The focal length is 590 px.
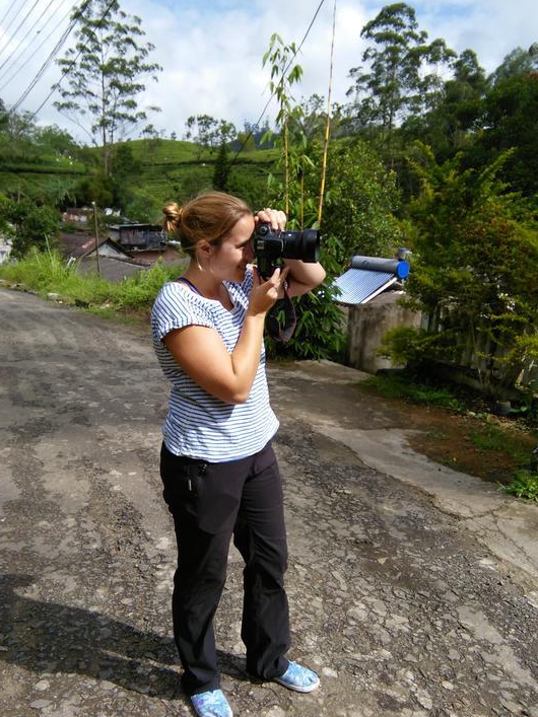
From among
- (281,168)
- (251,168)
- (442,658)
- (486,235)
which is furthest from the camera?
(251,168)

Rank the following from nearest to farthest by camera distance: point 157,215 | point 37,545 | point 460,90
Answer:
1. point 37,545
2. point 460,90
3. point 157,215

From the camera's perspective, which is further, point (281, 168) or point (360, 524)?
point (281, 168)

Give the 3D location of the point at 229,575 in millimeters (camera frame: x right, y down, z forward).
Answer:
(-174, 966, 2623)

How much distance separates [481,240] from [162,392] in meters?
3.28

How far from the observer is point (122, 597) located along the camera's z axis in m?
2.44

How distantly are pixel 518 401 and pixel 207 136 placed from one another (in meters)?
63.1

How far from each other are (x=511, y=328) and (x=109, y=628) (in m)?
4.17

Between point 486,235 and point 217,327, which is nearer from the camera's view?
point 217,327

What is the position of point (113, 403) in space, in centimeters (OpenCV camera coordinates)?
(-141, 40, 529)

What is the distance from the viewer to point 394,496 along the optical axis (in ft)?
11.8

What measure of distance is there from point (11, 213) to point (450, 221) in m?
27.0

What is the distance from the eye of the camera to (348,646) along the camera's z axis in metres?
2.22

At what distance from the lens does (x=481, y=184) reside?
568cm

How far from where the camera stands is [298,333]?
286 inches

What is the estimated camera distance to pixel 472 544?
3057 millimetres

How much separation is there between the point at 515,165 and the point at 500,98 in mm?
5026

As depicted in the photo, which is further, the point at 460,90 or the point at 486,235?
the point at 460,90

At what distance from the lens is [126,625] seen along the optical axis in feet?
7.45

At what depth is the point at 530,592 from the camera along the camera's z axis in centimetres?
265

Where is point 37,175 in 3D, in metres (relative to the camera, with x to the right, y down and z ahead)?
(-22.02, -17.35, 55.33)

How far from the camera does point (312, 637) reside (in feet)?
7.43

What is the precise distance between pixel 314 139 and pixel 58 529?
606 cm
